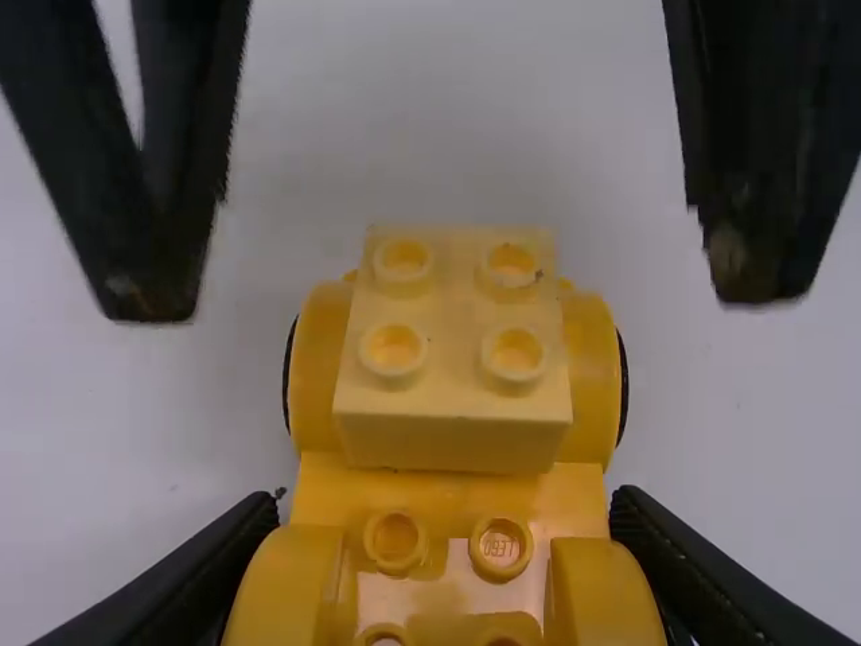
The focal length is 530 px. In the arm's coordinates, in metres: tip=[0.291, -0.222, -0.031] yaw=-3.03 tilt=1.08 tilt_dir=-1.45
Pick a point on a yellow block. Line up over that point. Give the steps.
Yellow block: pixel (452, 384)
Where the gripper would land: (444, 518)
Offset right in the image ≈ 0.002 m
Offset up in the image ≈ 0.010 m
Image right, in the arm's axes = (cos(yaw), sin(yaw)) = (cos(-3.03), sin(-3.03)) = (-0.994, -0.111)
Image up, in the arm's axes = (-sin(yaw), cos(yaw)) = (0.111, -0.994)
Move = offset right × image right + offset up × image up = 0.002 × (-0.994, -0.111) + 0.010 × (0.111, -0.994) = (-0.001, -0.010) m
Goal = tip + move = (0.291, -0.222) + (-0.001, -0.010) = (0.290, -0.232) m
Length of the move = √((-0.001)² + (-0.010)²) = 0.010 m
Already lined up (within 0.02 m)? 0.010 < 0.02, so yes
